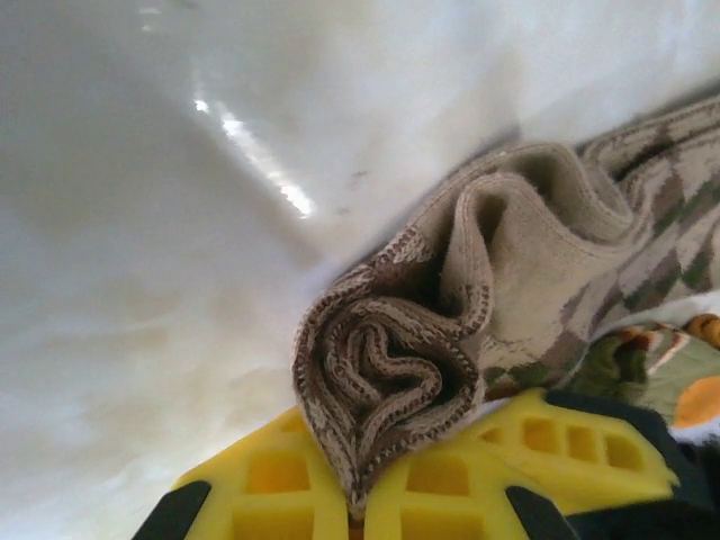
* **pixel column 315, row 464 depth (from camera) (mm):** 70
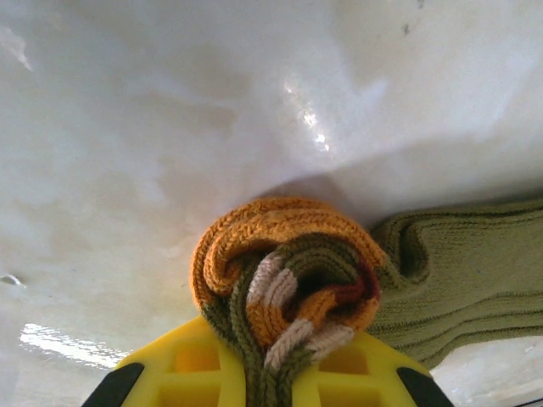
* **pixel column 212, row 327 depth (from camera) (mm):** 77
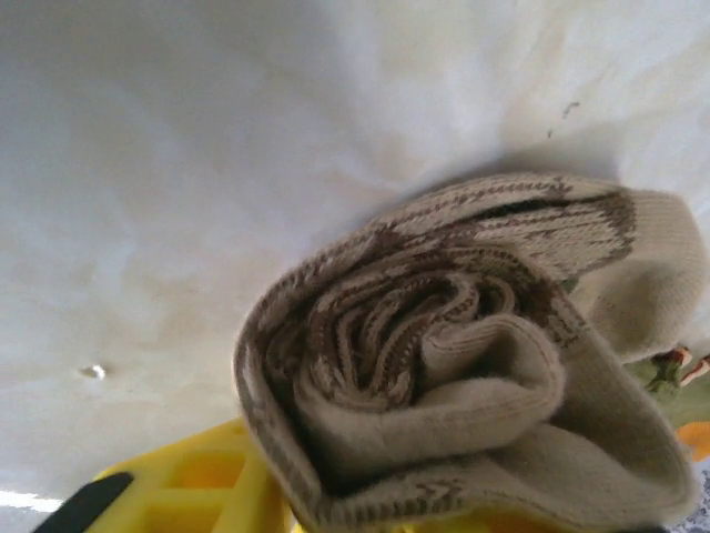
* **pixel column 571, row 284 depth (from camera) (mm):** 104
